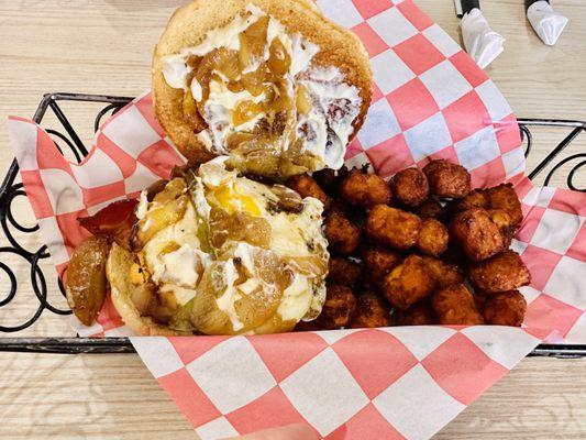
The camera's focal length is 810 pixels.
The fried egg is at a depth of 0.381 m.
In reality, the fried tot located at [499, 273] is 0.018 m wide.
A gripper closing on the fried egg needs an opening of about 0.091 m.
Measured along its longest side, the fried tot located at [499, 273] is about 0.030 m.
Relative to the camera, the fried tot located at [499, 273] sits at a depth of 0.407 m.
